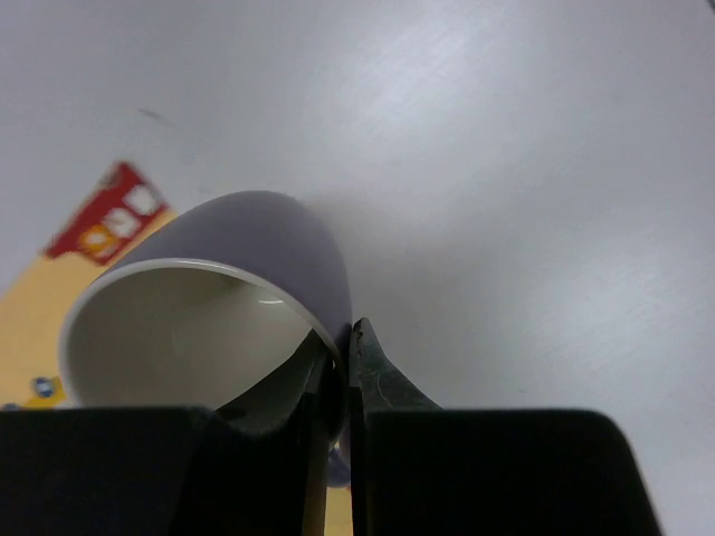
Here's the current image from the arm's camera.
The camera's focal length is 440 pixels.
What's the spatial distance between the surface at [118, 192] and the cup seen at [223, 296]? [metres]
=> about 0.163 m
depth of the surface at [382, 254]
[metres]
=> about 0.270 m
Could you estimate how far the surface at [43, 107] is from the camera? [metres]
=> about 0.290 m
depth of the cup seen at [223, 296]
[metres]
=> about 0.185 m
What is the distance between the camera and the surface at [31, 37]? [metres]
=> about 0.279 m
